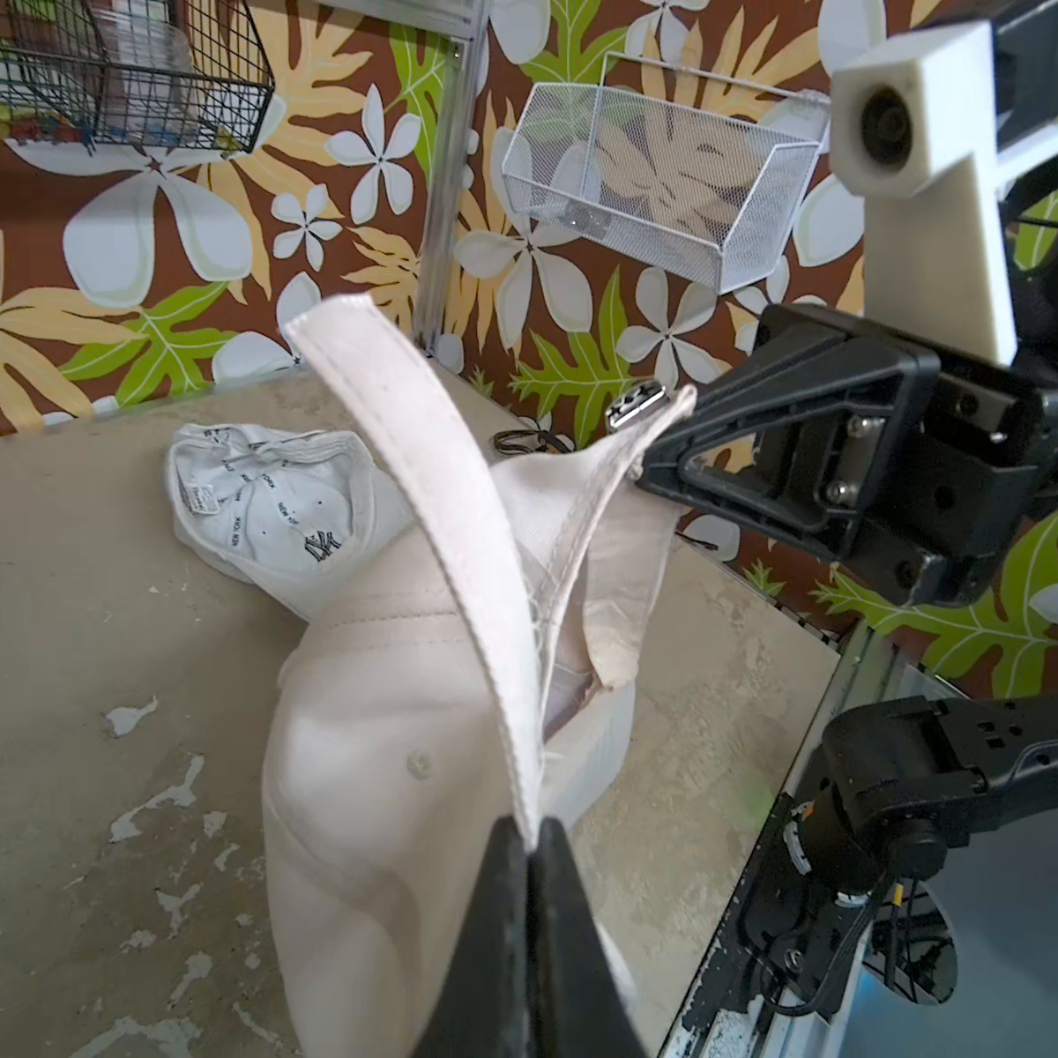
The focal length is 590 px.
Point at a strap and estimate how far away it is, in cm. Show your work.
Position in the image: (452, 512)
Edge pixels: (338, 296), (541, 727)
Size in pixels = √((541 - 338)² + (727 - 296)²) = 476 px
Actual size ≈ 6.4 cm
Distance = focal length · actual size / size in pixels = 590 · 6.4 / 476 = 7.9 cm
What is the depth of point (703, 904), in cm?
41.8
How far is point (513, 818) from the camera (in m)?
0.091
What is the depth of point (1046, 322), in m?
0.206
